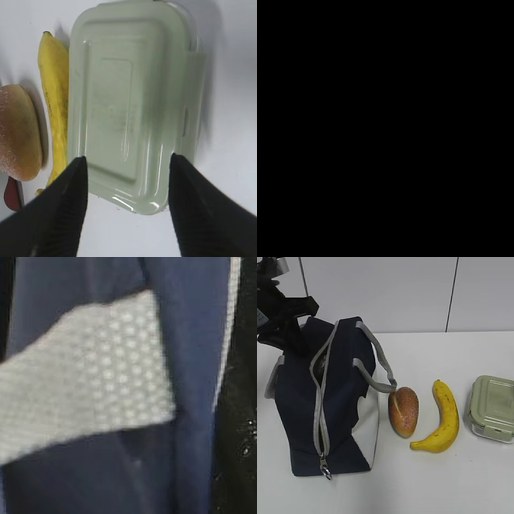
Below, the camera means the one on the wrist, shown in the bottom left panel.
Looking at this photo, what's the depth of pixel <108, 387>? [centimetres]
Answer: Maybe 9.3 cm.
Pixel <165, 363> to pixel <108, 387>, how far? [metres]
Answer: Estimated: 0.010 m.
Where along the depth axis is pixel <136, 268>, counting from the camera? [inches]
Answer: 3.6 in, roughly.
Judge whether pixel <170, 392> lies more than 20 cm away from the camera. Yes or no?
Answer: No
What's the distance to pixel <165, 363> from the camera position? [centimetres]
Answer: I'd say 9.2 cm.
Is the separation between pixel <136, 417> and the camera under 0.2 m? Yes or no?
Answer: Yes
